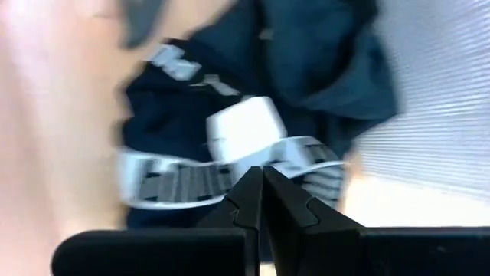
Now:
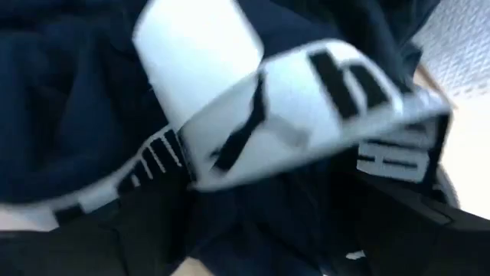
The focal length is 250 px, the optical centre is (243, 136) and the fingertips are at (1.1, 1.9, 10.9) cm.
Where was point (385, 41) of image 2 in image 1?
[334, 138]
